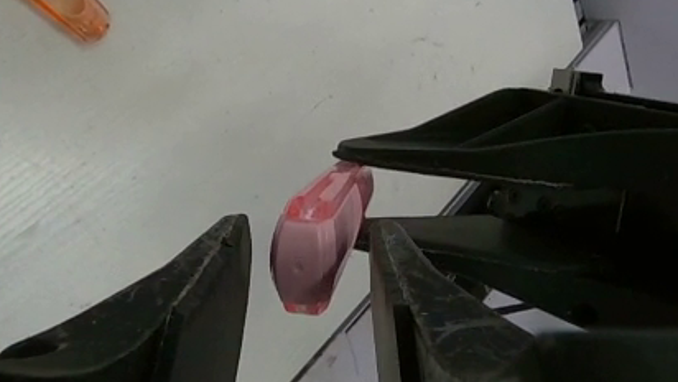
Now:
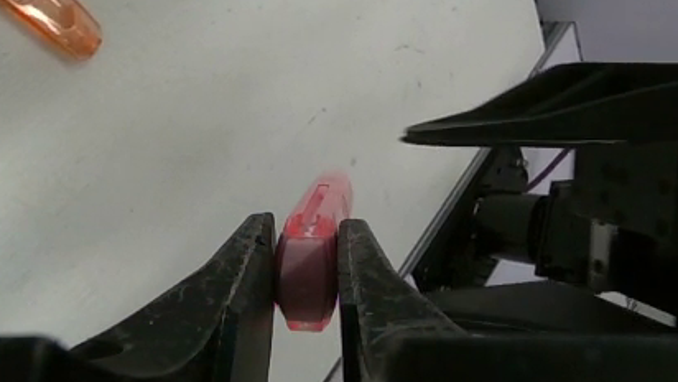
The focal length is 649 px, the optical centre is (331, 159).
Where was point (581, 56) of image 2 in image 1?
[625, 55]
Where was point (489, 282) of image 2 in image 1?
hidden
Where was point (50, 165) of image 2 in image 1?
[60, 132]
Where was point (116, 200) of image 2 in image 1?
[120, 166]
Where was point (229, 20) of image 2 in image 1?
[236, 9]
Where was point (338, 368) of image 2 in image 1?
[334, 340]
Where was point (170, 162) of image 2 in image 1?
[173, 136]
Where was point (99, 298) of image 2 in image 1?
[101, 252]
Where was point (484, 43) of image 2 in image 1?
[511, 38]
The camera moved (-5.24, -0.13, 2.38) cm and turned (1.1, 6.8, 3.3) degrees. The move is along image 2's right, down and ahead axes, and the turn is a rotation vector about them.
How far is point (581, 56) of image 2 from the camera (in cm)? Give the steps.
Match in image 1: (625, 55)
Lens distortion: small
With the camera's turn undone = (625, 55) rotated by (-1.1, -6.8, -3.3) degrees = (530, 58)
Parallax in x = 530 − 581 = -51 px
Pixels from centre = 530 − 331 = 199 px
Depth = (focal length × move right − pixels from centre × move ahead) / parallax = (649 × (-5.24) − 199 × 2.38) / (-51) = (-3400.76 − 473.62) / (-51) = -3874.38 / (-51) = 76.0 cm
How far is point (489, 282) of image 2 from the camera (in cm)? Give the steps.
Match in image 1: hidden, so can't triangulate
Depth ≈ 62.0 cm
